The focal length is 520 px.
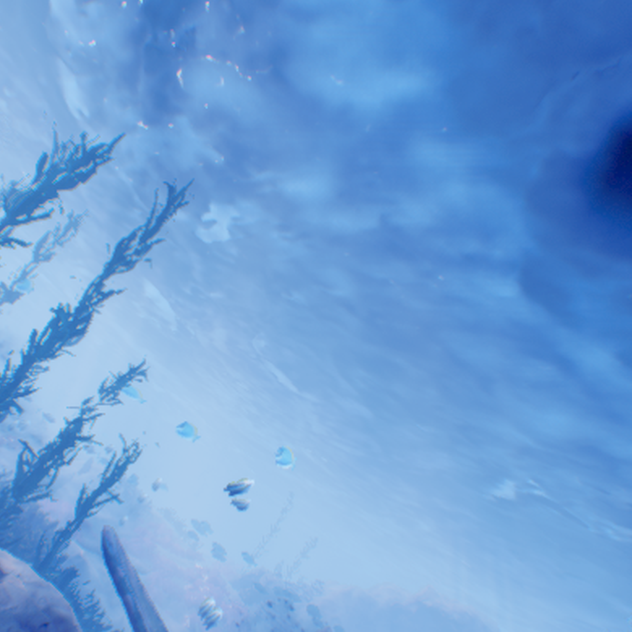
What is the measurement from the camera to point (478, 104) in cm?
1078

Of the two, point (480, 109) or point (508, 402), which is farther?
point (508, 402)

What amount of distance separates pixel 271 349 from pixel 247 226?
9.36m

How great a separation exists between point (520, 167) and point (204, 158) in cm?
994

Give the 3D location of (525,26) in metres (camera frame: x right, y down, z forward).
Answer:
(3.20, -4.45, 9.39)

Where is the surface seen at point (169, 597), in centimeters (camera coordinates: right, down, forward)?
(-697, 1336, 2242)

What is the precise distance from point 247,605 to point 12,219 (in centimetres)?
2351

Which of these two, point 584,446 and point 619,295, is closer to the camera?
point 619,295

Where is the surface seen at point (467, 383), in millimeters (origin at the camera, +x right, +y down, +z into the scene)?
(5046, 2407, 18332)

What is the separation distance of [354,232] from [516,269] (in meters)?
4.60

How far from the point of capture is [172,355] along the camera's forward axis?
4153 cm

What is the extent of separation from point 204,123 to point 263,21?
4436 millimetres

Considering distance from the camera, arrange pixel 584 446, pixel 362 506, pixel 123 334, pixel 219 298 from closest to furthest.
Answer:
1. pixel 584 446
2. pixel 219 298
3. pixel 362 506
4. pixel 123 334

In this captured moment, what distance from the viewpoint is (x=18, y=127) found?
24287mm

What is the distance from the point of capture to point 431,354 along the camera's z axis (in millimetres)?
18250

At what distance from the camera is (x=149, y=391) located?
6516cm

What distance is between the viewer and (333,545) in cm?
7405

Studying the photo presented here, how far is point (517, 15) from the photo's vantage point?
9.35m

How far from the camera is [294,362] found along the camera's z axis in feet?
86.7

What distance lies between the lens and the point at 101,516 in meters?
24.0

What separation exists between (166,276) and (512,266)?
63.9ft

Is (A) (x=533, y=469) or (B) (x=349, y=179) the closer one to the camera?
(B) (x=349, y=179)

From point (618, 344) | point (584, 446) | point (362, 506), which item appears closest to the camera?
point (618, 344)
